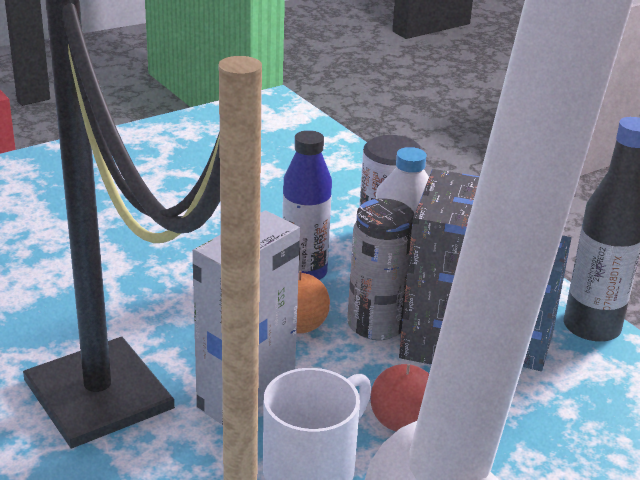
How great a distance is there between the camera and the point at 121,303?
1.13 meters

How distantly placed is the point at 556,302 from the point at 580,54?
0.49 m

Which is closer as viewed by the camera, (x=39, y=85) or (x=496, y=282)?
(x=496, y=282)

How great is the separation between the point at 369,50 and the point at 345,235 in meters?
2.37

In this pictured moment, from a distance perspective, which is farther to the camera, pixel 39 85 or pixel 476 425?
pixel 39 85

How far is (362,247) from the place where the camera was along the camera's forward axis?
1.04m

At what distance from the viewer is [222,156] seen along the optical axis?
24.70 inches

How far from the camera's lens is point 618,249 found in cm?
104.9

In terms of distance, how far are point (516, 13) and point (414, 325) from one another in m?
3.03

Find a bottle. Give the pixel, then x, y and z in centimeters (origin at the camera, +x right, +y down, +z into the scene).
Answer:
(608, 245), at (27.7, 0.5, 104.9)

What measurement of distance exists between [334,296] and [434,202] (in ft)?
0.64

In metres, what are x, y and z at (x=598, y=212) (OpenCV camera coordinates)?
(0.266, -0.026, 1.044)

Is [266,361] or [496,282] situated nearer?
[496,282]

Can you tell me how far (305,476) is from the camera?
2.932 feet

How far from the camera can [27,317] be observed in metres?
1.11

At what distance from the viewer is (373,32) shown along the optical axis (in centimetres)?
368.0

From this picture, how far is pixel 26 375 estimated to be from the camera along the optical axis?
1.01m

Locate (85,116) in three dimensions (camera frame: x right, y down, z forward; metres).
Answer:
(-0.177, -0.093, 0.825)

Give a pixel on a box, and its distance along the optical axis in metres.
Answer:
[434,259], 1.003 metres
